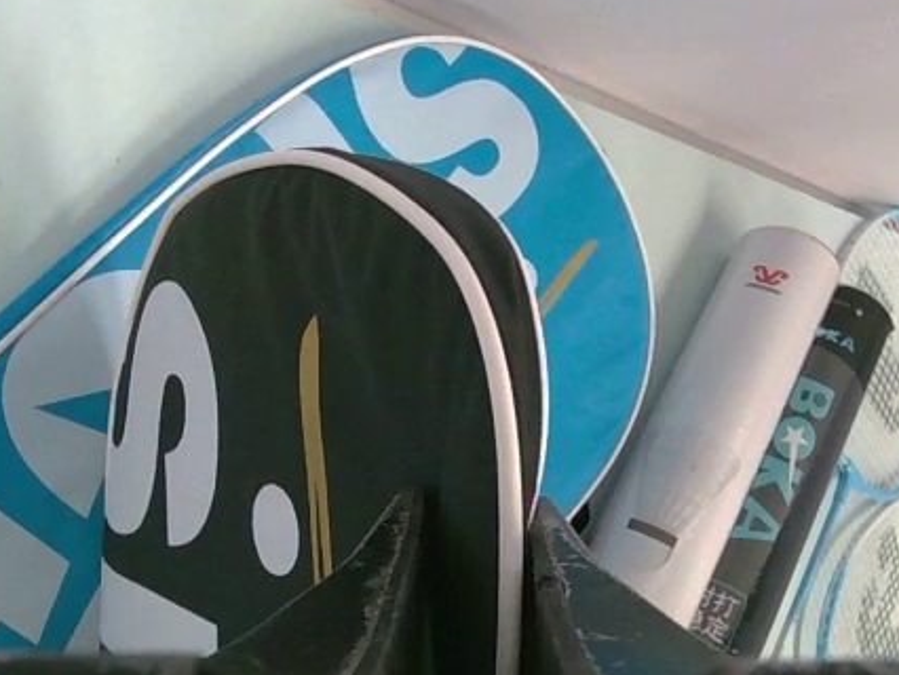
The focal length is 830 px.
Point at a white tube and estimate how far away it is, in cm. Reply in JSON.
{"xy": [674, 505], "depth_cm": 42.0}
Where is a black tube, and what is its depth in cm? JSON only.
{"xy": [777, 519], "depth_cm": 46.6}
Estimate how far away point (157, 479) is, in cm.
22.9
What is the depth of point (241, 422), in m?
0.194
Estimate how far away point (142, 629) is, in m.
0.238
